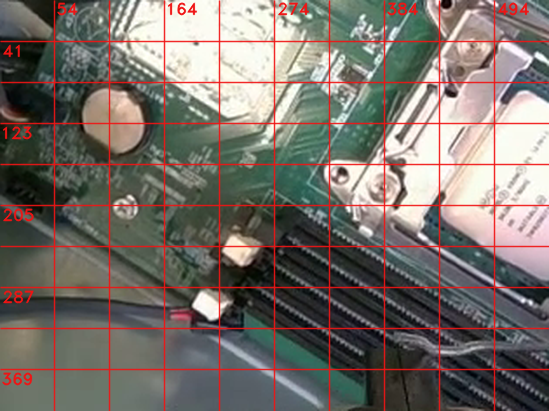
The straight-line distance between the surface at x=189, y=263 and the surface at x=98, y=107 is 55 millimeters.
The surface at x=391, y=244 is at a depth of 197 millimeters.
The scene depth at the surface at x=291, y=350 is 217 millimeters.
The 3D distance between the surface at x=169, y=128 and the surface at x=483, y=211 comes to 95 millimeters.
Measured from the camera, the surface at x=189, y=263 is 221 millimeters away.
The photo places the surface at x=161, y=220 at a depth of 219 millimeters.
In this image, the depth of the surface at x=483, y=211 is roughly 181 millimeters.
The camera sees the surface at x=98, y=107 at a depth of 208 millimeters.
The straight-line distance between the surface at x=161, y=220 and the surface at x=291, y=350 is 58 millimeters.
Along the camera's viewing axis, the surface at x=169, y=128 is 209 millimeters out.
